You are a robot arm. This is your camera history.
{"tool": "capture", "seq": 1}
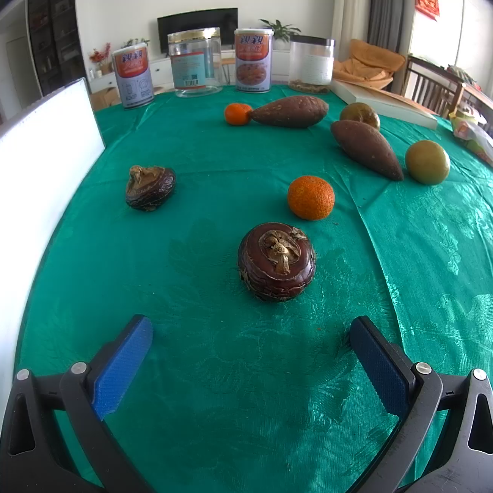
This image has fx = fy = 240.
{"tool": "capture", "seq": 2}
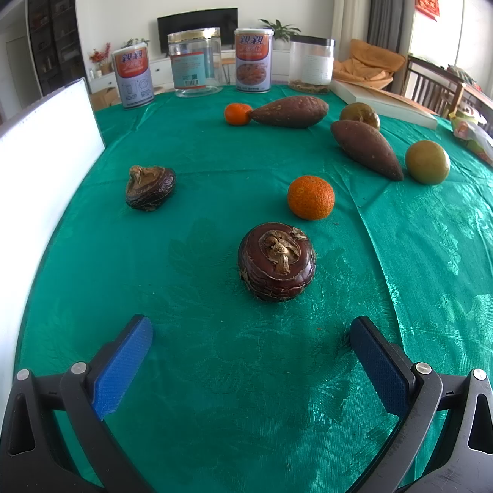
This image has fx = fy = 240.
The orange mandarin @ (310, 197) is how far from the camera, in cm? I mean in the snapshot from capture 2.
14.2 centimetres.
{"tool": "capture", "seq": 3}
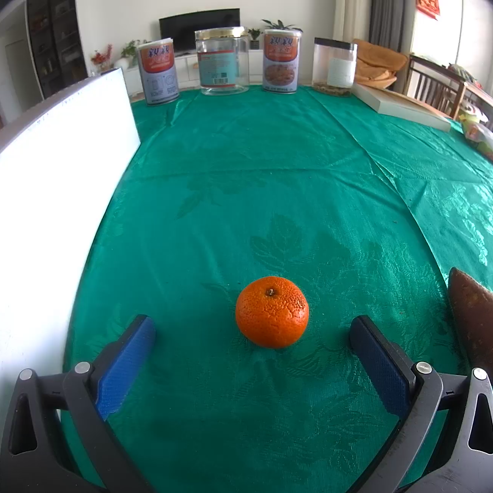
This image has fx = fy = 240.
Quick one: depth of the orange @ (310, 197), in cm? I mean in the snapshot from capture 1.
14.2 centimetres.
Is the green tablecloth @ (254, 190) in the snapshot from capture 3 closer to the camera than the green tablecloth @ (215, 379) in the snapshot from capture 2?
Nope.
